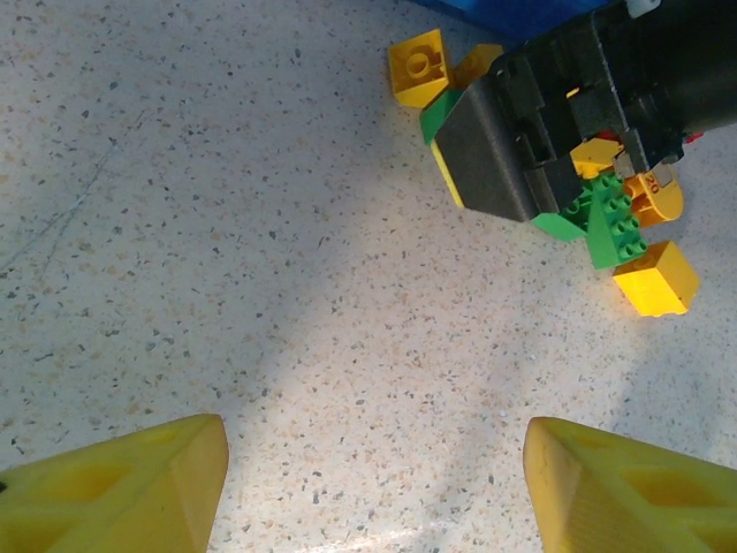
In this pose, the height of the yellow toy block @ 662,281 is 0.032 meters.
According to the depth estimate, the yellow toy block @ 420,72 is 0.253 meters from the camera.
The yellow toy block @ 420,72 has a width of 0.034 meters.
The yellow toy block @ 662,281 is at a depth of 0.293 meters.
